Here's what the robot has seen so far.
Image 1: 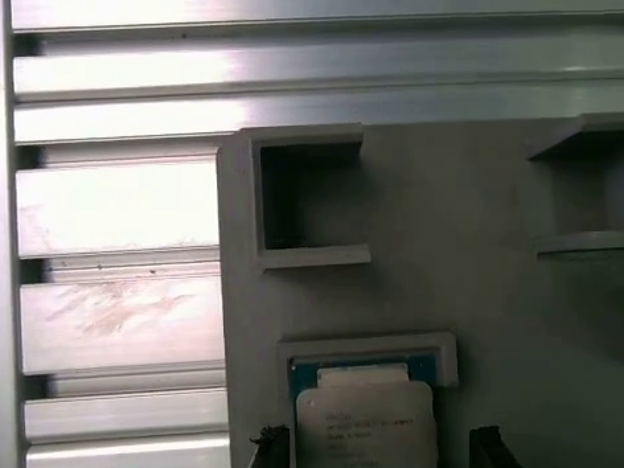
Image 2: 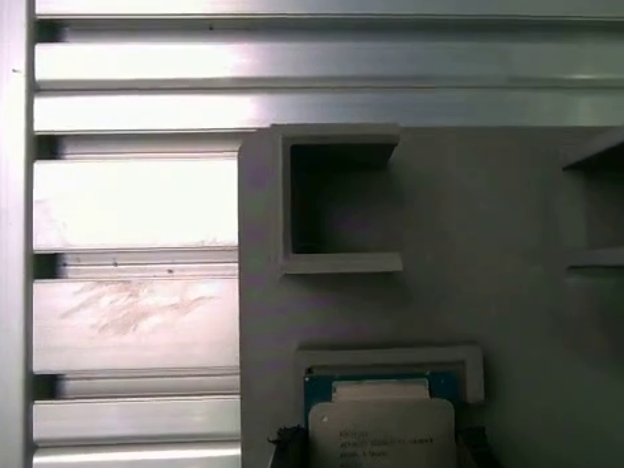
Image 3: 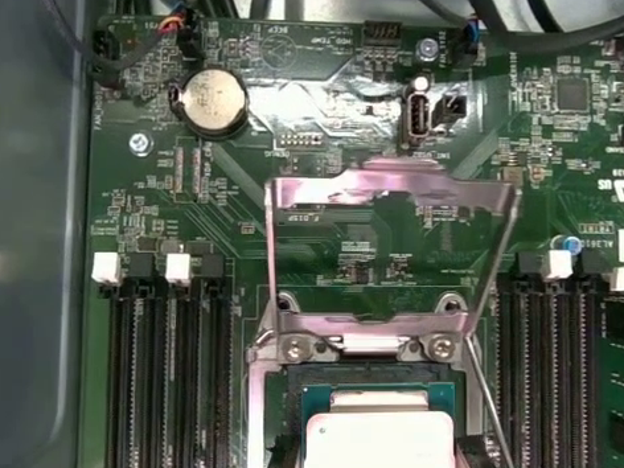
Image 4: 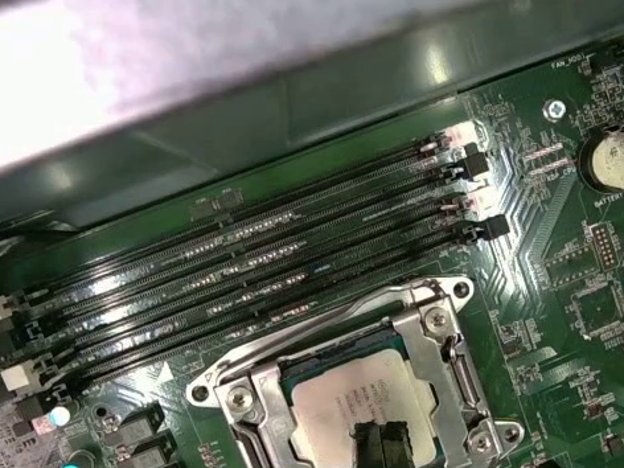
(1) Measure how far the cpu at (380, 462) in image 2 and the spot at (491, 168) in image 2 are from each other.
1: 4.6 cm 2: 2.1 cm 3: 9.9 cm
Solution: 3
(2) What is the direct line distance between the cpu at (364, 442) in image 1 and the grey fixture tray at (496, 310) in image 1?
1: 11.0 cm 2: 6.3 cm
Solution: 2
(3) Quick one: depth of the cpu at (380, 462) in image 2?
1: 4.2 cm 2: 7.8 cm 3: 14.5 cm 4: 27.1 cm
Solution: 3
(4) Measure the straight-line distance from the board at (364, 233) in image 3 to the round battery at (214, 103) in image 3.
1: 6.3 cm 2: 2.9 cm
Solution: 1
